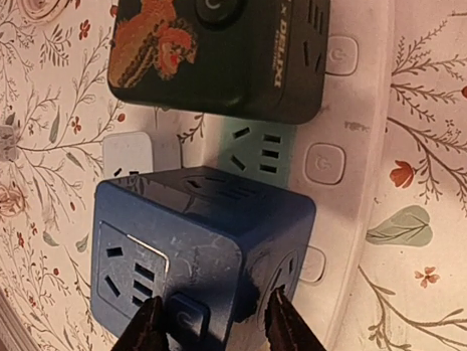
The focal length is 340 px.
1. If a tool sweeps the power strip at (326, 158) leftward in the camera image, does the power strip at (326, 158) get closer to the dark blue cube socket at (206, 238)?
Yes
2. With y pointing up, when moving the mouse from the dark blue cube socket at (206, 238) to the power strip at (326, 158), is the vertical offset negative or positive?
Positive
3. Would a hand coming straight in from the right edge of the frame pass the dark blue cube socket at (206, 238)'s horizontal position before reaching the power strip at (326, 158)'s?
No
